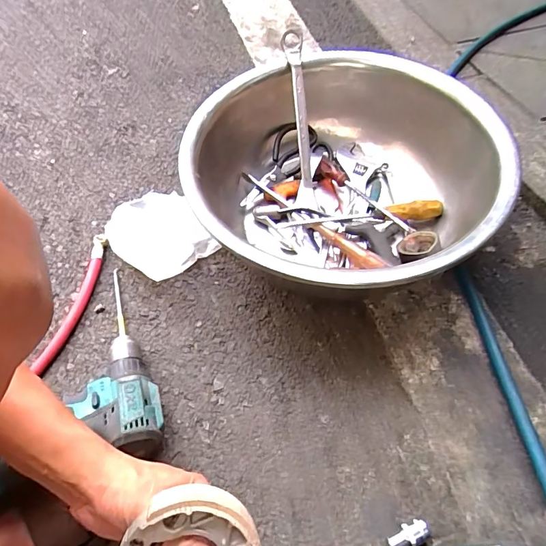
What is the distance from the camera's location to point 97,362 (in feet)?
1.748

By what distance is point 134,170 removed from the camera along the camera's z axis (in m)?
0.721

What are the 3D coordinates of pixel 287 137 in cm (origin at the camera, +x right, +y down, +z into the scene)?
(2.5, -22.6, 69.3)

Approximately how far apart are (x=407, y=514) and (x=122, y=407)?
1.049 ft

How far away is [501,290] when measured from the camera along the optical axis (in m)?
0.573

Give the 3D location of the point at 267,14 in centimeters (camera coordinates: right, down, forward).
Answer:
(-1.4, -63.4, 101.8)

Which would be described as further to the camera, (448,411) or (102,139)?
(102,139)

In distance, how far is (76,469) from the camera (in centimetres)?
32.2

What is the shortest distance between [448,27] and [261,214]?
743 mm

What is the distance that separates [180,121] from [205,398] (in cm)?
53.1

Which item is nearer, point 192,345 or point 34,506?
point 34,506

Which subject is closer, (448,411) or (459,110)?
(448,411)

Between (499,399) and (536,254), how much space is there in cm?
23.3

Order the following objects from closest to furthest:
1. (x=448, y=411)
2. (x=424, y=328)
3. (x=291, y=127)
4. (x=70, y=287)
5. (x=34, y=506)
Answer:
1. (x=34, y=506)
2. (x=448, y=411)
3. (x=424, y=328)
4. (x=70, y=287)
5. (x=291, y=127)

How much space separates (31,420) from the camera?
0.325m

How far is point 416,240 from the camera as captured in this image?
593 millimetres

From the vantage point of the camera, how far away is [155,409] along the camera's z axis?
0.460m

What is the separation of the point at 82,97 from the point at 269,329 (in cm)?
63.7

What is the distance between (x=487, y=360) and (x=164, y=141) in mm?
631

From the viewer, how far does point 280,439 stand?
47.7 centimetres

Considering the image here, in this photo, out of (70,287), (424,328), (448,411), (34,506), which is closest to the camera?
(34,506)

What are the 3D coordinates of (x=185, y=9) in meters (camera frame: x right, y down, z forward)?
(-0.216, -0.647, 1.021)

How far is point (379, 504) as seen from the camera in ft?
1.438
